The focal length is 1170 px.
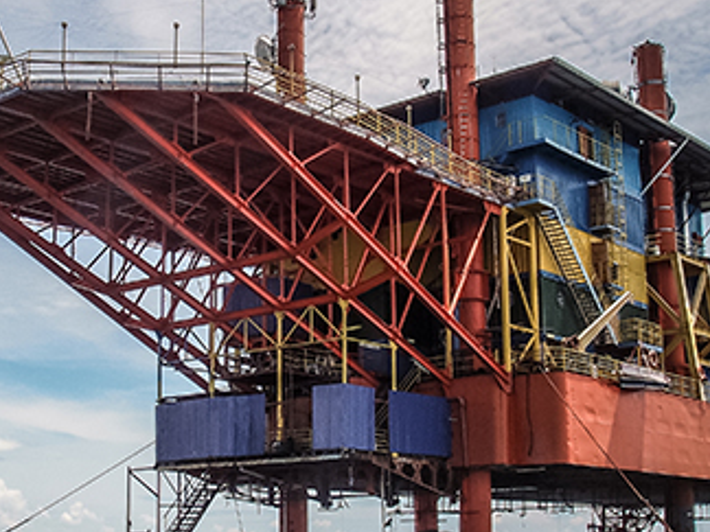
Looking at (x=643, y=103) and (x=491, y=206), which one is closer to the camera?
(x=491, y=206)

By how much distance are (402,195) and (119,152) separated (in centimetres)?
1146

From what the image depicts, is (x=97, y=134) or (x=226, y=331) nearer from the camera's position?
(x=97, y=134)

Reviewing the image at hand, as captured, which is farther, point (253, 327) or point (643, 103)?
point (643, 103)

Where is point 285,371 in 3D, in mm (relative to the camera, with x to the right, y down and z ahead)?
(-2726, 4135, 45927)

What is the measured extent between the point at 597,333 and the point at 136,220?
19.8m

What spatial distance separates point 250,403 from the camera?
45.0 m

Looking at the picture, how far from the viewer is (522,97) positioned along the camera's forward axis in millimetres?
51725

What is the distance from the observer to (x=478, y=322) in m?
46.6

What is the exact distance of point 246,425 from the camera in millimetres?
44872

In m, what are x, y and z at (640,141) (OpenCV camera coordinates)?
(14.15, -6.24, 59.70)

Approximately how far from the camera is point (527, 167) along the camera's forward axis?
50772 mm

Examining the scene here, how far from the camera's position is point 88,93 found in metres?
35.0

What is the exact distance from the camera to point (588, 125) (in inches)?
2161

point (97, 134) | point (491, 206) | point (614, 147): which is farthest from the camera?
point (614, 147)

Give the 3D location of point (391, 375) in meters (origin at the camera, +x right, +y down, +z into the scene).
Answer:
(1.40, 4.33, 46.59)

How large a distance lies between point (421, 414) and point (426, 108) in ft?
55.8

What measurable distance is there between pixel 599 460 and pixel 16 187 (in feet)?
81.3

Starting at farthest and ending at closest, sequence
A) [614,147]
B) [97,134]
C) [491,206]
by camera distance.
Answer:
[614,147] > [491,206] > [97,134]

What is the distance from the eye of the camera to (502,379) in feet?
149

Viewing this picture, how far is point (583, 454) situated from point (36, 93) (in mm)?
24328

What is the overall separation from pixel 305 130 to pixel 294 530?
24.0 meters

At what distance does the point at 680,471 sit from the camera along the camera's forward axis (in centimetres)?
5012
